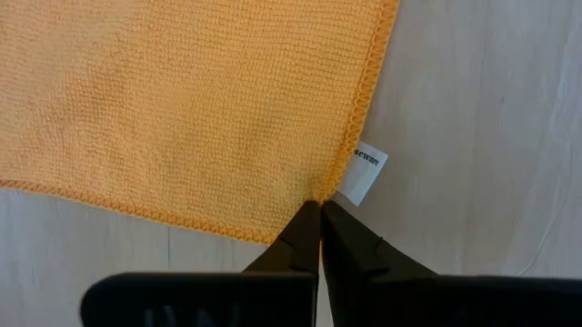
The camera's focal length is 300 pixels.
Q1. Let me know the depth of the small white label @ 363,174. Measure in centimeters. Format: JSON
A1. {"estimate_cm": 10.5}

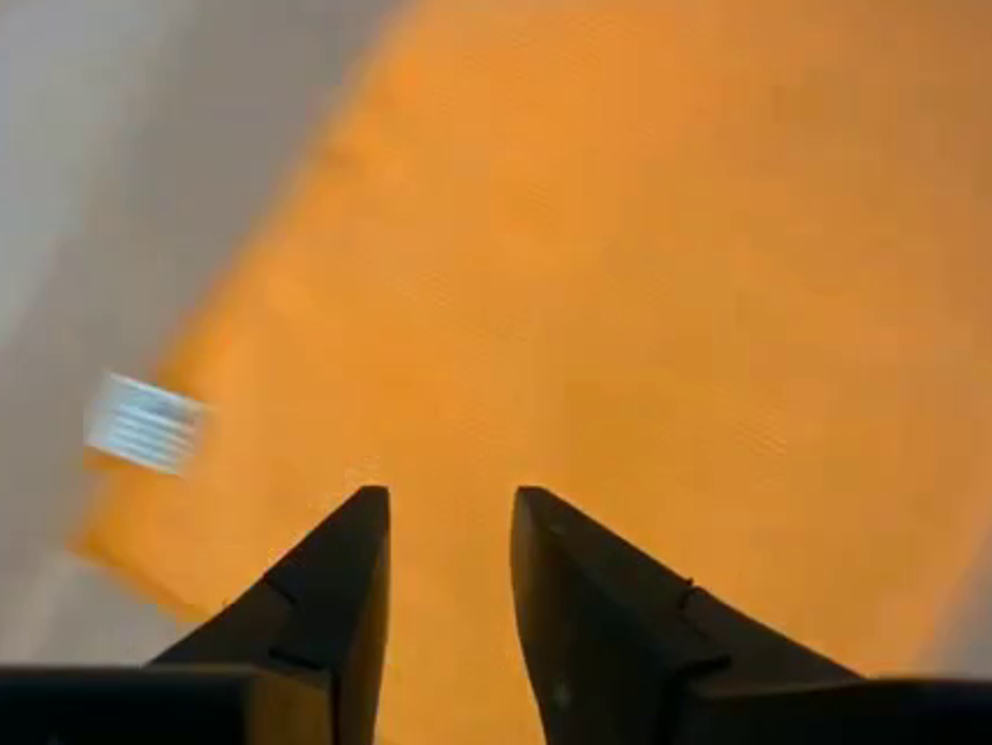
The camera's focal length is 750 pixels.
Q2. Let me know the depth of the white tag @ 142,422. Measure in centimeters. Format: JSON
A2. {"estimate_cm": 20.9}

